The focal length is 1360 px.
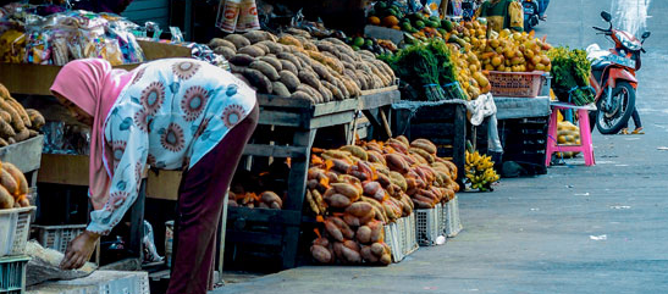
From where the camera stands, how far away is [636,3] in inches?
1422

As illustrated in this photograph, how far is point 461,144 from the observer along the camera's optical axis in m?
12.0

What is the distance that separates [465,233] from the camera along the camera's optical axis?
10.3 metres

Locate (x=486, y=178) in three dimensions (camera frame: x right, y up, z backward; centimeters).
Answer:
(143, -30, -1277)

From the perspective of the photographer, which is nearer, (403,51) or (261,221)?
(261,221)

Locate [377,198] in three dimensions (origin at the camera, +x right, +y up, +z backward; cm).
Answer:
(29, -34, -894)

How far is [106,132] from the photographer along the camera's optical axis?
6015 millimetres

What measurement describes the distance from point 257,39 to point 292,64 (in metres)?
0.72

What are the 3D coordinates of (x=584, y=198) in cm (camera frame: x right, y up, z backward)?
(227, -46, -1232)

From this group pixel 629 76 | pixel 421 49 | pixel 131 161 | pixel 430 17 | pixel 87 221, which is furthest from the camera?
pixel 629 76

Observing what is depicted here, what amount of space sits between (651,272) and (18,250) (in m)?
4.29

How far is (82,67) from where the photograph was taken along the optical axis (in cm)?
604

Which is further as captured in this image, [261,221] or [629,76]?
[629,76]

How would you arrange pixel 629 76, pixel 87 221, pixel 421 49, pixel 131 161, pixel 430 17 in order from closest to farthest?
pixel 131 161 → pixel 87 221 → pixel 421 49 → pixel 430 17 → pixel 629 76

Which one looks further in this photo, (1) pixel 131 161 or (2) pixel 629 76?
(2) pixel 629 76

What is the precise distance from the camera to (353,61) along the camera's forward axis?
10.3 meters

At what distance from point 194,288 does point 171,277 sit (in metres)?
0.14

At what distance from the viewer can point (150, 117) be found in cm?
617

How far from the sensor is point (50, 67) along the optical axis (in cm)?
758

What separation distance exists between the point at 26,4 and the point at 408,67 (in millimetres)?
4375

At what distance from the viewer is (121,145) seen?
6008mm

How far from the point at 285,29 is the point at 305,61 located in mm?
2300

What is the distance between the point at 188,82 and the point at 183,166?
0.44 metres
